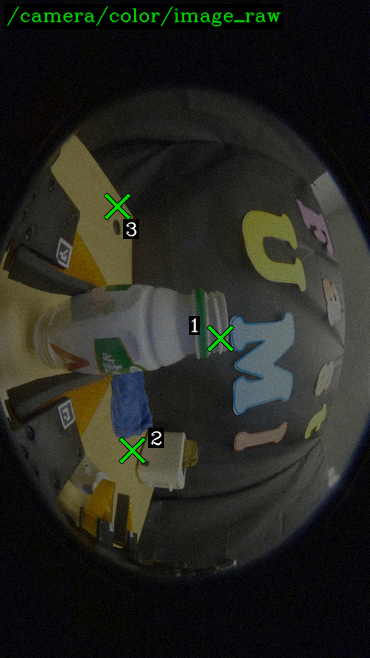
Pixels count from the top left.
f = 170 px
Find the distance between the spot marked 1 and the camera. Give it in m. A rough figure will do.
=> 0.09 metres
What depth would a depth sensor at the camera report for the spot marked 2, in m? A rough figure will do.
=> 0.44 metres
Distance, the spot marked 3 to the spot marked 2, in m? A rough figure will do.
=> 0.87 metres
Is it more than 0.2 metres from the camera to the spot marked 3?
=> yep
